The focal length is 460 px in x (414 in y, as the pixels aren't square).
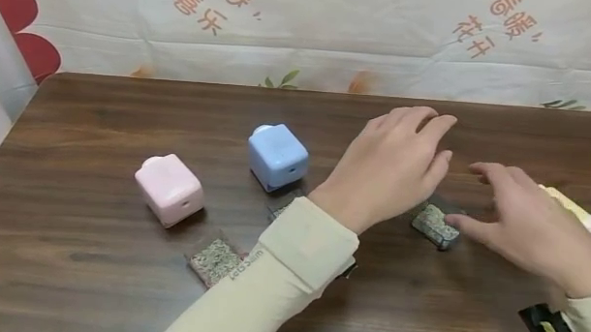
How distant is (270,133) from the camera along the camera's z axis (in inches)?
22.32

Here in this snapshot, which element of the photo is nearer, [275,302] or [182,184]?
[275,302]

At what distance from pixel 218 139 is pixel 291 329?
0.937ft

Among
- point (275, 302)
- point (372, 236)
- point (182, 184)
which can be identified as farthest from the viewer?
point (372, 236)

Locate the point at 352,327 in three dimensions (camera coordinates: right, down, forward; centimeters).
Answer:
(5.9, 18.4, 50.4)

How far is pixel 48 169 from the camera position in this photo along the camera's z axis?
1.993 feet

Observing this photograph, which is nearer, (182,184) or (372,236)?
(182,184)

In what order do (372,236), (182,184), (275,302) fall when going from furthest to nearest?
1. (372,236)
2. (182,184)
3. (275,302)

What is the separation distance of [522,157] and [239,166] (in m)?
0.40

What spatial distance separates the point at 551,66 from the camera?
655 mm

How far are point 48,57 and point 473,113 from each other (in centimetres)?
66.5

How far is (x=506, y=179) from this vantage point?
0.44 meters

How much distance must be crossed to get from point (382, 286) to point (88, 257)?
33.2cm

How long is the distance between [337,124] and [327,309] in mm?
284

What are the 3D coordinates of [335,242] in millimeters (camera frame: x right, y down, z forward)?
(32, 66, 375)

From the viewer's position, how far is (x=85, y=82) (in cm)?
70.8

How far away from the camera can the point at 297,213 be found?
0.38 metres

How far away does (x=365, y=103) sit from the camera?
2.441 ft

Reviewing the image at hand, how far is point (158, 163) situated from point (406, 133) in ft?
0.93

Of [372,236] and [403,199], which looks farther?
[372,236]

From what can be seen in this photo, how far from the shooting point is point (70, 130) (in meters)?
0.64

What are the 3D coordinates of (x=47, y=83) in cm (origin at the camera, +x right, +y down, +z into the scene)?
(-38.8, -14.3, 70.7)

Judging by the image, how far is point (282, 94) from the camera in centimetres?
72.7
